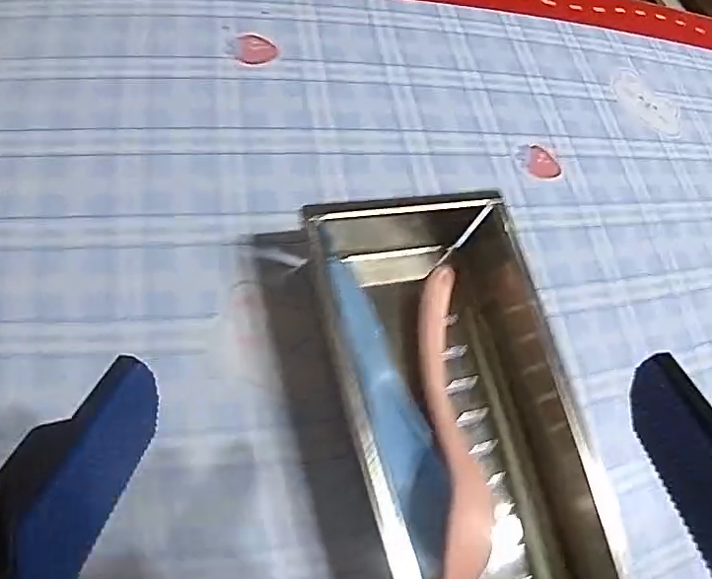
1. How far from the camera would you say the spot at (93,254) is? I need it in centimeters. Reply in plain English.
Looks like 25.3 cm.
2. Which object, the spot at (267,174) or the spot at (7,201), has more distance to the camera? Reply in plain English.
That would be the spot at (267,174).
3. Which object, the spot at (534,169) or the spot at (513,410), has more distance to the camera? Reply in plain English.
The more distant is the spot at (534,169).
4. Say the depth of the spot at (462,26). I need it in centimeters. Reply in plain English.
It's roughly 37.9 cm from the lens.
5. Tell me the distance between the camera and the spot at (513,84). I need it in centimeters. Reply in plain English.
It's roughly 36.7 cm from the lens.
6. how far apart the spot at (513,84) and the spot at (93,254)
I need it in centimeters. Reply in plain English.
It's about 27.4 cm.
